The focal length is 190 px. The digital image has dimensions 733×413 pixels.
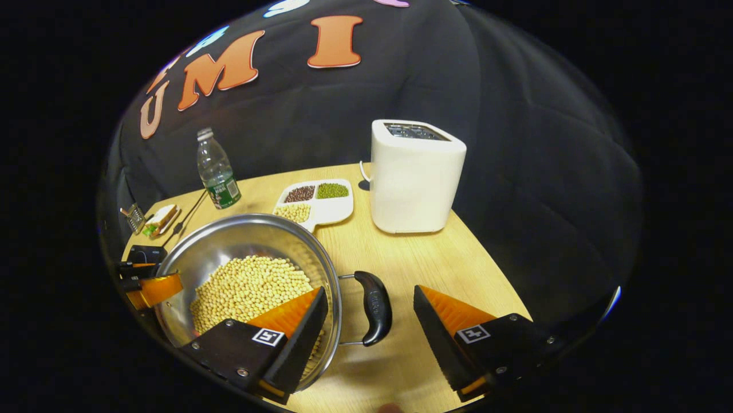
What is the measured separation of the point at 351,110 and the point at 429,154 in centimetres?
42.8

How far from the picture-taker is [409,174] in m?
0.216

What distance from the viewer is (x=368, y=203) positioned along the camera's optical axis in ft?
1.204

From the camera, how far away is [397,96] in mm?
481

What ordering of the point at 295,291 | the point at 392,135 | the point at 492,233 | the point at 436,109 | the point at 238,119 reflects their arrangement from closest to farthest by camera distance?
1. the point at 295,291
2. the point at 392,135
3. the point at 238,119
4. the point at 436,109
5. the point at 492,233

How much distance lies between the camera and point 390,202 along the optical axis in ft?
0.808

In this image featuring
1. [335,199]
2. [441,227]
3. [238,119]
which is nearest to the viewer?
[441,227]

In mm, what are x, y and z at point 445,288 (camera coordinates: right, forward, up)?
(100, 197, -112)

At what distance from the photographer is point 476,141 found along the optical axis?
1.907 ft

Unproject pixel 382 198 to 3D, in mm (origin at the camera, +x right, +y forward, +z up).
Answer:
(22, 250, 19)

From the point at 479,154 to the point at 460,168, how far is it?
511 millimetres

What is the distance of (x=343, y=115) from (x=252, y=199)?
391 mm

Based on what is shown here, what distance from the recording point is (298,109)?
0.451 meters

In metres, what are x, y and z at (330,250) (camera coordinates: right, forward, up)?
(-0.054, 0.262, -0.066)

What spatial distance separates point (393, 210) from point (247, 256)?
0.226 m

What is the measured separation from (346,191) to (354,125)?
303mm

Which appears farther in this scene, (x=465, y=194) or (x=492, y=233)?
(x=465, y=194)

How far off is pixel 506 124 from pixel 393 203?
0.584 m

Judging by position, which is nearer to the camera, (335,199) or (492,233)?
(335,199)

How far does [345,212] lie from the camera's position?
320 mm

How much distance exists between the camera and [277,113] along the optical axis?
440mm

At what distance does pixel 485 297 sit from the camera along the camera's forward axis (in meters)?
0.174

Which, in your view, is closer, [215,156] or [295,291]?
[295,291]
